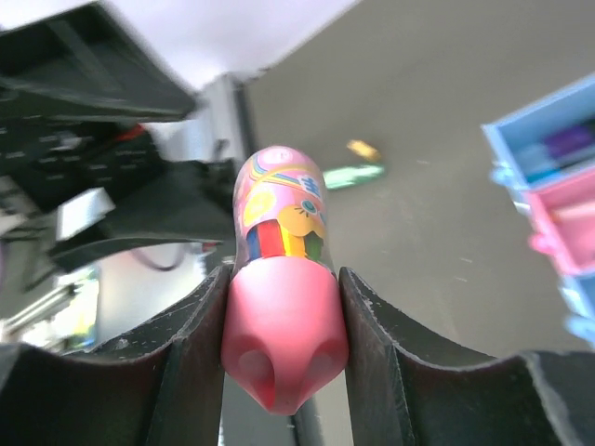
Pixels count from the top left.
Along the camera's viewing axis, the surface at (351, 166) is 50.3 cm out.
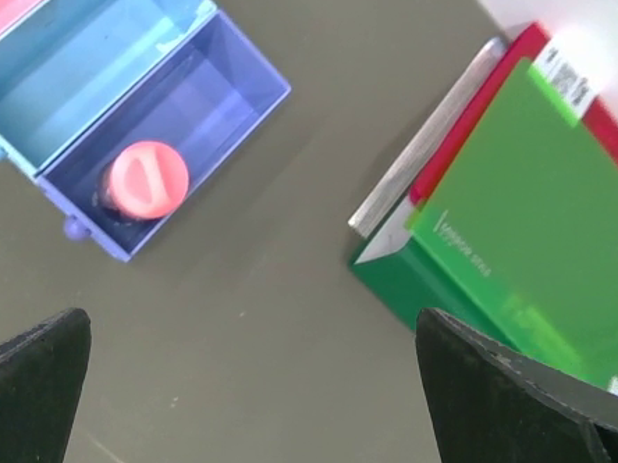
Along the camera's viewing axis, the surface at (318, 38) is 47.7 cm out.
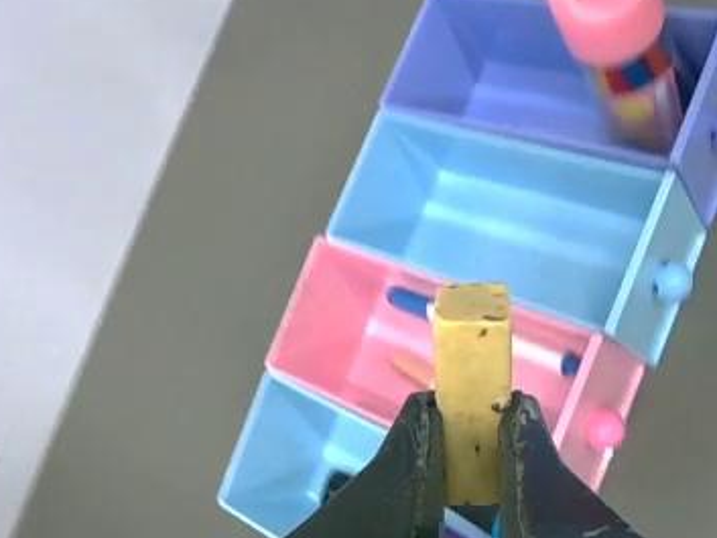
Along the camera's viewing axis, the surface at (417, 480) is 9.9 cm out.
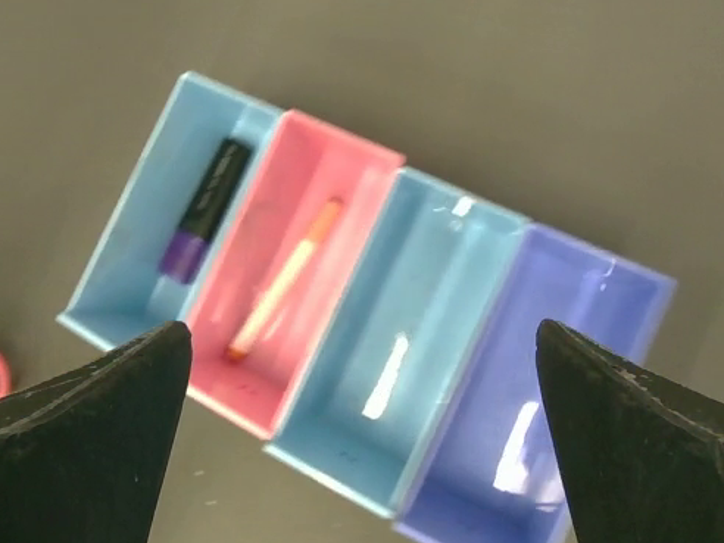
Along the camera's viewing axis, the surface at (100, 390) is 10.1 cm out.
